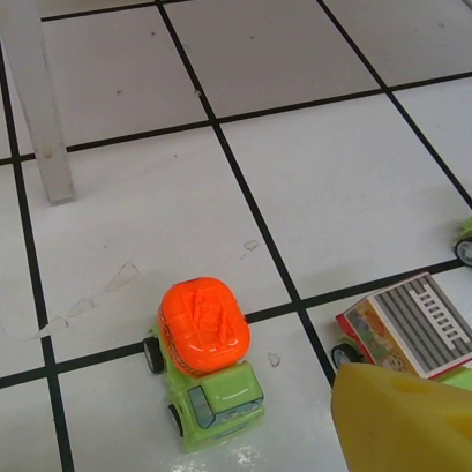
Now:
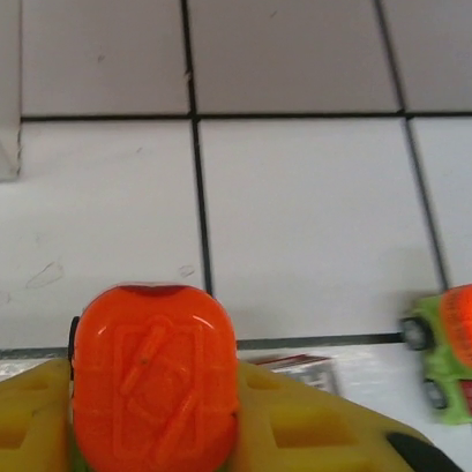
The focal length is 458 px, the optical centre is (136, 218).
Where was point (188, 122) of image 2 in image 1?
[210, 127]
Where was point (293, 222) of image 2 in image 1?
[329, 187]
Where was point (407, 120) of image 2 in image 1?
[390, 94]
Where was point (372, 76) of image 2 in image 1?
[349, 67]
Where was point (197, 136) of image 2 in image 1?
[222, 136]
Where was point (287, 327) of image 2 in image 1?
[358, 274]
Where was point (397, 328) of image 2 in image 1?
[453, 254]
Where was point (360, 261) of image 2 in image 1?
[398, 206]
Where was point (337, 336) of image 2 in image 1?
[405, 272]
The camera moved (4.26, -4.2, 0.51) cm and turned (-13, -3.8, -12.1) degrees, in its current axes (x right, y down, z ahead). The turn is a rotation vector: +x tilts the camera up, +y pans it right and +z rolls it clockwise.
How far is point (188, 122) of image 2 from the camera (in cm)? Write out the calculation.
In image 1: (210, 127)
Lens distortion: small
With the camera's turn undone = (210, 127) rotated by (13, 3.8, 12.1) degrees = (279, 33)
Disparity in x = 279 - 188 = 91 px
Pixels from centre = 279 - 136 = 143 px
Depth = (focal length · move right - pixels from centre · move ahead) / disparity = (458 · 4.26 - 143 · 0.51) / 91 = (1951.08 - 72.93) / 91 = 1878.15 / 91 = 20.6 cm
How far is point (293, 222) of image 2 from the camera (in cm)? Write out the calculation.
In image 1: (329, 187)
Lens distortion: small
With the camera's turn undone = (329, 187) rotated by (13, 3.8, 12.1) degrees = (386, 125)
Disparity in y = 125 - 222 = -97 px
Pixels from centre = 125 - 218 = -93 px
Depth = (focal length · move down - pixels from centre · move ahead) / disparity = (458 · (-4.2) - (-93) · 0.51) / (-97) = (-1923.6 - (-47.43)) / (-97) = -1876.17 / (-97) = 19.3 cm
